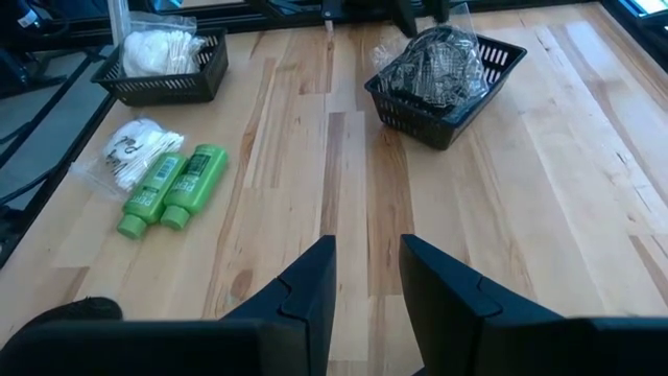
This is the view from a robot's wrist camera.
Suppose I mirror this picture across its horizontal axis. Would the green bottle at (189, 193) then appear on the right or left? Left
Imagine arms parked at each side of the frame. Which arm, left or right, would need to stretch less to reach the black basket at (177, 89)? Left
